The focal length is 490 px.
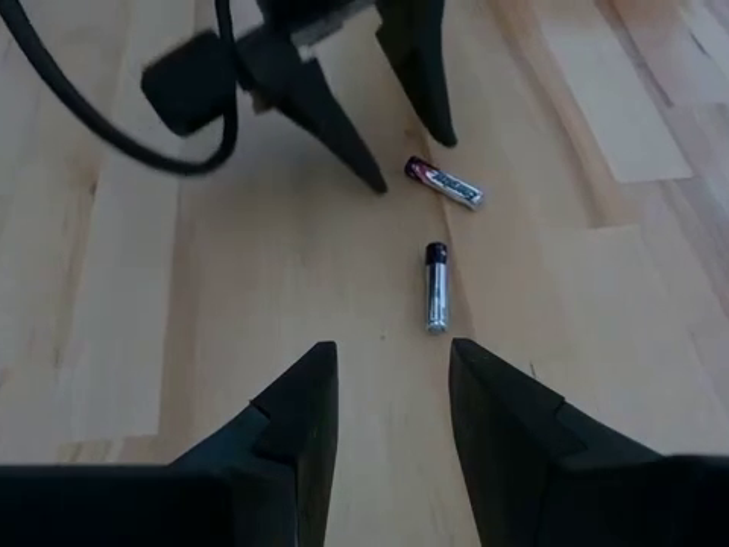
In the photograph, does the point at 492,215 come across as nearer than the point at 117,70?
Yes

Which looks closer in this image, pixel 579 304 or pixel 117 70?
pixel 579 304

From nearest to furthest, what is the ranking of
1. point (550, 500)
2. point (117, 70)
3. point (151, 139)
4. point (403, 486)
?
1. point (550, 500)
2. point (403, 486)
3. point (151, 139)
4. point (117, 70)

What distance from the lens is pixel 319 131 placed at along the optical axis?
232 millimetres

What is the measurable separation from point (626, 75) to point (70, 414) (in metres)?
0.352

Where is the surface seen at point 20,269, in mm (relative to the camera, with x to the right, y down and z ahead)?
(-173, -2, 237)

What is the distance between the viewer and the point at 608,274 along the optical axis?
239 mm

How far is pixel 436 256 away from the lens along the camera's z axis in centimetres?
23.4

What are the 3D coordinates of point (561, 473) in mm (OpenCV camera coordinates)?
(23, 23, 59)

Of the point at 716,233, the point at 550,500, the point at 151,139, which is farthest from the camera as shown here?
the point at 151,139

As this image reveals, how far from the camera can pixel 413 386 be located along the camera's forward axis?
0.211m

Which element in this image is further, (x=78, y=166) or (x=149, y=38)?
(x=149, y=38)

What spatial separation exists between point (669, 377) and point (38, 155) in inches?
13.44

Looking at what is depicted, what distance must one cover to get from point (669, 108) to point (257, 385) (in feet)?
0.905

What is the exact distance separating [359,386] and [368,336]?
0.023m

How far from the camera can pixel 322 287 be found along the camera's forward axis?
9.22 inches

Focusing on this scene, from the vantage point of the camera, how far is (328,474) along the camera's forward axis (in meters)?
0.087

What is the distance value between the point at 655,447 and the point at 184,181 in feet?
0.828

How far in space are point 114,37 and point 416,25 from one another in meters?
0.225

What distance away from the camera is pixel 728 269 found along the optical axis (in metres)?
0.242

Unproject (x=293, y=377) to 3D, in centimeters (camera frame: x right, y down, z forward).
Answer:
(-1.2, 1.8, 8.5)

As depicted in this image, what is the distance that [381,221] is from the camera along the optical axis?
0.253m

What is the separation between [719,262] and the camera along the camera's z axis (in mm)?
243
